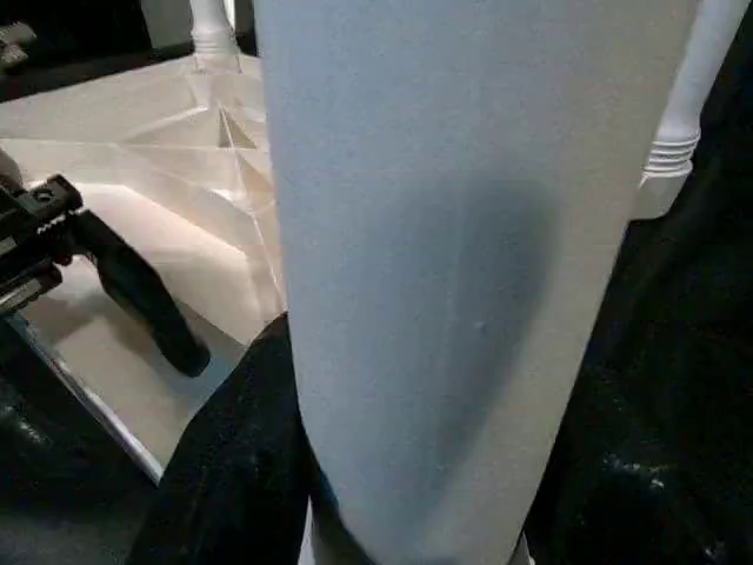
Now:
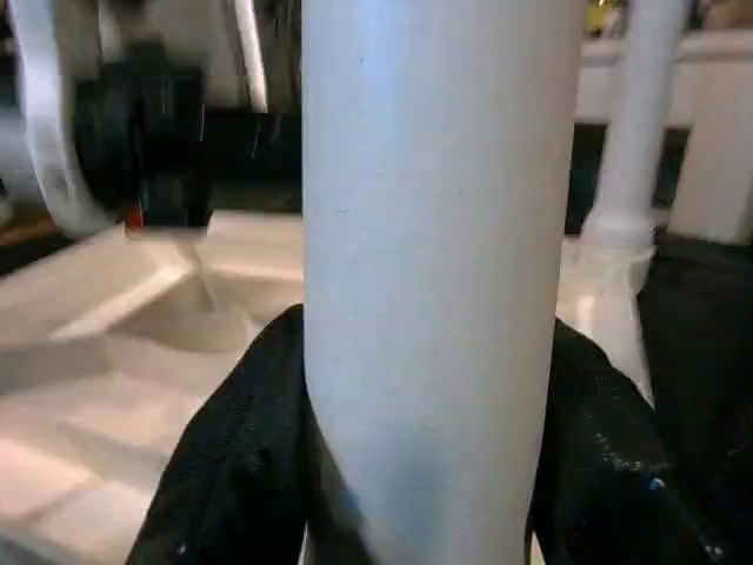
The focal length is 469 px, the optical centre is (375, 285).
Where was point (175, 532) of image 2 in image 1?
on the gripper
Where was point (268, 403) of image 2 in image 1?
on the gripper
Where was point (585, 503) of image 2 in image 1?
on the gripper
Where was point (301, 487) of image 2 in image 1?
on the gripper
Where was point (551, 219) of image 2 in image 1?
on the gripper
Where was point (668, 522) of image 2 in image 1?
on the gripper
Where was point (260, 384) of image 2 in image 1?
on the gripper
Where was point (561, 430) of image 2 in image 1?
on the gripper
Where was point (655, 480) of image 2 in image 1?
on the gripper
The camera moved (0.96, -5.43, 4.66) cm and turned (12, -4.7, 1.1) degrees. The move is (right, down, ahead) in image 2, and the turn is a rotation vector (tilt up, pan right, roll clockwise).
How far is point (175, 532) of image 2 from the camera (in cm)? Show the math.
Match in image 1: it moves with the camera, so can't triangulate
Estimated depth ≈ 5.3 cm
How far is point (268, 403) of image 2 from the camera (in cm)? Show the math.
Match in image 1: it moves with the camera, so can't triangulate
Estimated depth ≈ 7.1 cm
